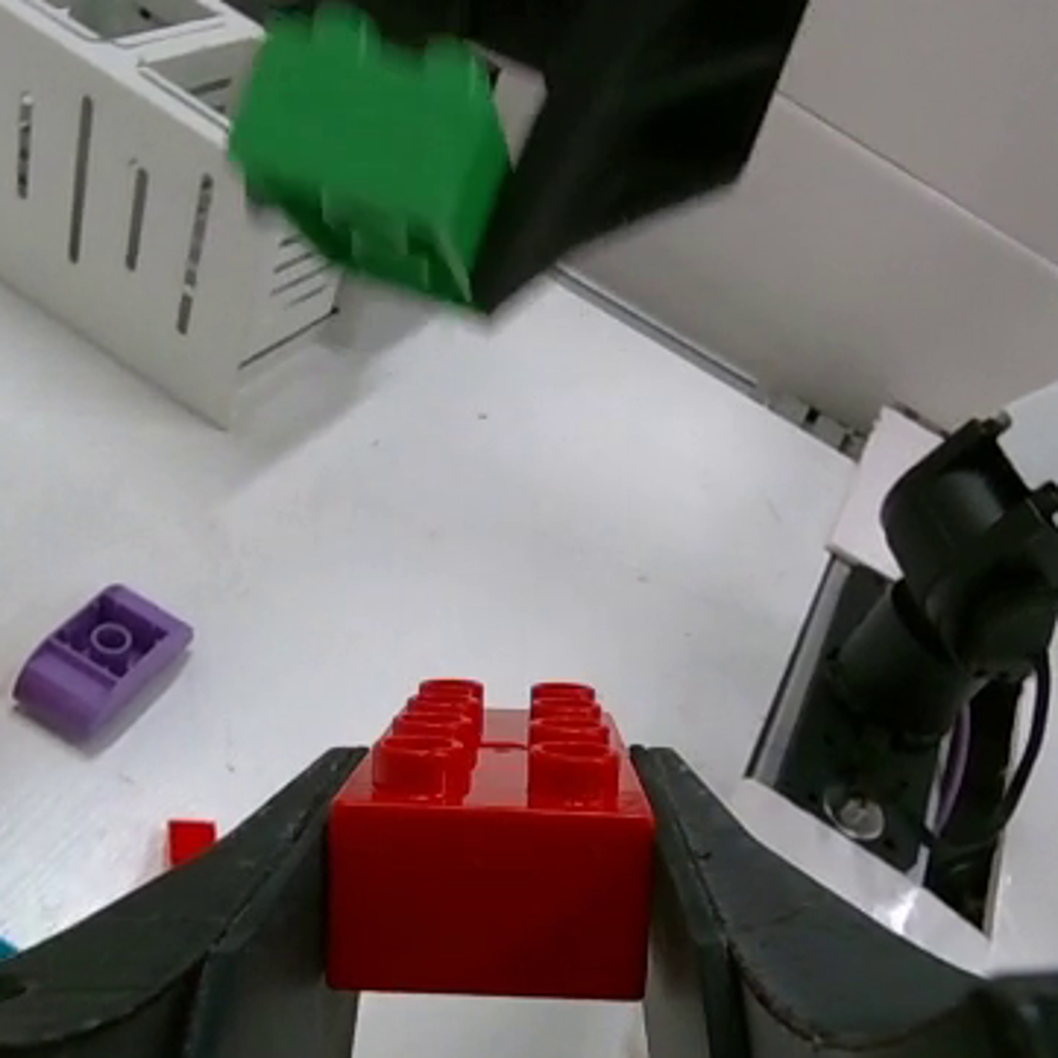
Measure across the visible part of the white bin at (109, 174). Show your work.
Real span ≈ 16.1 cm
Edge pixels: (24, 294), (222, 7)
Apparent span = √((222 − 24)² + (294 − 7)²) = 349 px
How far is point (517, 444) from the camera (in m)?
0.613
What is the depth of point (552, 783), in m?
0.118
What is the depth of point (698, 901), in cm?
9.2
